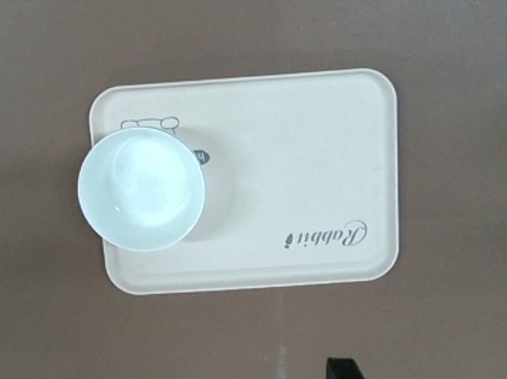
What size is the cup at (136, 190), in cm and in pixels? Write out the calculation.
Physical size ≈ 11.8 cm
Edge pixels: (78, 190), (203, 190)
Size in pixels = 203 - 78 = 125 px
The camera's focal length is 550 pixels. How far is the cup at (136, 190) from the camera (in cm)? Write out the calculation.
Distance from the camera = focal length * physical size / size in pixels = 550 * 11.8 / 125 = 51.9 cm
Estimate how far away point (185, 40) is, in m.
0.544
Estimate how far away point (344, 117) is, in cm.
55.1
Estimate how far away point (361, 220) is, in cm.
57.0
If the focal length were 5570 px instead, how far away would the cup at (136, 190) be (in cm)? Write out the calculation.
Distance from the camera = focal length * physical size / size in pixels = 5570 * 11.8 / 125 = 525.8 cm
